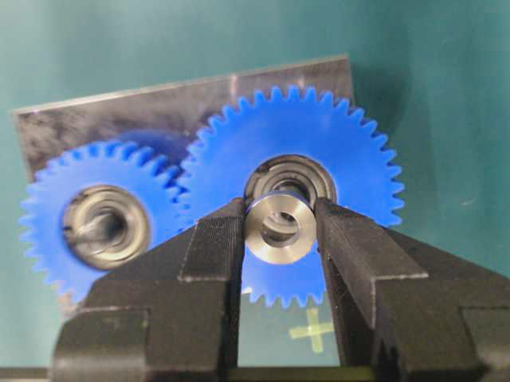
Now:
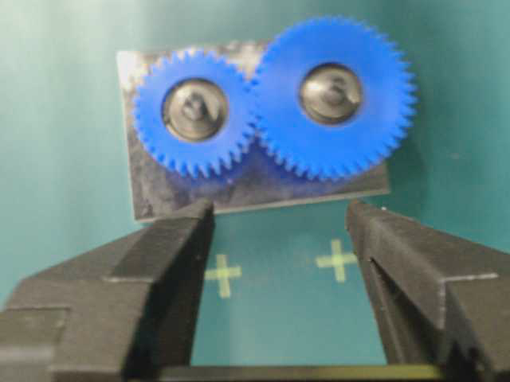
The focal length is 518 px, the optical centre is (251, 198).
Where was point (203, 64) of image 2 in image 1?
[110, 170]
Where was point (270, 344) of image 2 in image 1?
out of view
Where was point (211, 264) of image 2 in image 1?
hidden
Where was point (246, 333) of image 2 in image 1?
out of view
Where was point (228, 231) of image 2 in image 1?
hidden
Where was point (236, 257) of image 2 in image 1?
hidden
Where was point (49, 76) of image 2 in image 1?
out of view
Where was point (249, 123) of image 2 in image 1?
hidden
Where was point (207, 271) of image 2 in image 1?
hidden
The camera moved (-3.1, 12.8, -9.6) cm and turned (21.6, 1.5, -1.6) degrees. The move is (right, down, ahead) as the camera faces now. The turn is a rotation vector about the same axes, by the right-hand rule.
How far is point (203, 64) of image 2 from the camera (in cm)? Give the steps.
Same point in image 1: (110, 170)
Lens distortion: small
Without the rotation = (110, 170) rotated by (-21.6, -1.5, 1.6) degrees = (85, 367)
Parallax in y = 367 − 64 = 303 px
Pixels from centre = 367 − 198 = 169 px
Depth = (focal length × move down − pixels from centre × move ahead) / parallax = (518 × 12.8 − 169 × (-9.6)) / 303 = (6630.4 − (-1622.4)) / 303 = 8252.8 / 303 = 27.2 cm
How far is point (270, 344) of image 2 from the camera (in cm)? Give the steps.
Same point in image 1: out of view, so can't triangulate
Depth ≈ 31.5 cm
